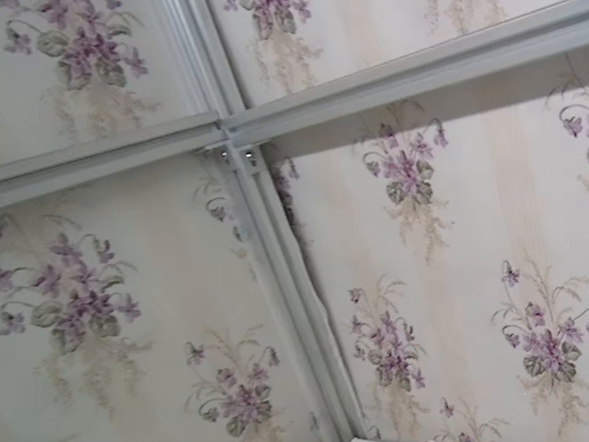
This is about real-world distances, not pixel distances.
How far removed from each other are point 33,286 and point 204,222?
0.578 ft

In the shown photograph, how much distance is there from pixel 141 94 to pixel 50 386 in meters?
0.28

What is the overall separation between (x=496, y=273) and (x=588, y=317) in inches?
4.07

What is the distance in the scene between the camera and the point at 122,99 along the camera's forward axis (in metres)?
0.71

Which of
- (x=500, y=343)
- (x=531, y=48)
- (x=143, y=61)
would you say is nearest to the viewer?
(x=531, y=48)

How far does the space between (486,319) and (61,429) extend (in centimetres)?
41.7

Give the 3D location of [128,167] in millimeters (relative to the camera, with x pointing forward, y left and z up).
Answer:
(664, 143, 40)

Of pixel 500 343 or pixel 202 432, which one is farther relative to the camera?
pixel 202 432

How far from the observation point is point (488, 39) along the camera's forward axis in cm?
45.1

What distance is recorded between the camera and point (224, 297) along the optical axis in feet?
2.44

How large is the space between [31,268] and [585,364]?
51.7cm

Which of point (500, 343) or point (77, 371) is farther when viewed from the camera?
point (77, 371)

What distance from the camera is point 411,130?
60.2 cm

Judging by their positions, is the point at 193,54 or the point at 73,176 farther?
the point at 193,54

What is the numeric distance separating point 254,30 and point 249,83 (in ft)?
0.18

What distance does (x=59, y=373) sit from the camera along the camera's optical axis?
639 millimetres

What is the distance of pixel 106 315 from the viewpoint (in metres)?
0.67

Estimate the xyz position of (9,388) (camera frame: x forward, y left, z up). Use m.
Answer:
(0.616, 0.237, -0.144)

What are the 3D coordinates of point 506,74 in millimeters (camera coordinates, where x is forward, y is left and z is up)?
(506, -180, 119)

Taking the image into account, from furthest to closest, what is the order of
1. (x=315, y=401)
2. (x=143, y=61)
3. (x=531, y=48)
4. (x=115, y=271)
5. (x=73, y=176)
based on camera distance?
1. (x=315, y=401)
2. (x=143, y=61)
3. (x=115, y=271)
4. (x=73, y=176)
5. (x=531, y=48)

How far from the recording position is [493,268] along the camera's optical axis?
0.57 m

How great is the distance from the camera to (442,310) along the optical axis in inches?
25.14

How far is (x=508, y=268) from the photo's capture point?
1.828 feet
